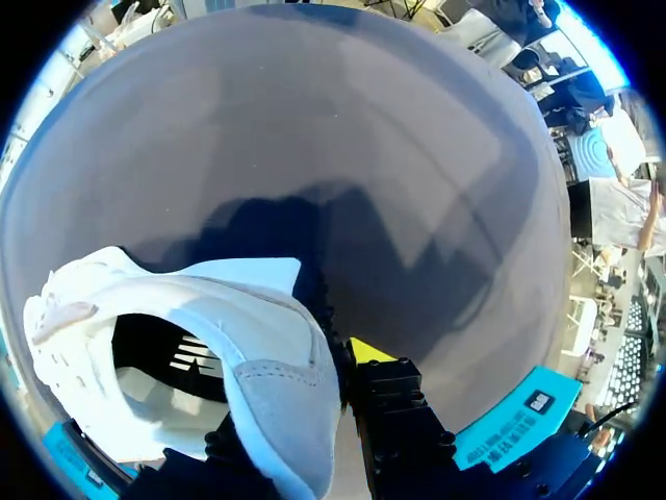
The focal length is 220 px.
In camera coordinates, the spot at (317, 173) has a depth of 15.5 centimetres.
Between the spot at (170, 173) and the spot at (478, 402), the one that lies farther from the camera is the spot at (478, 402).
The distance from the camera to the spot at (261, 226) is 14.7 centimetres.
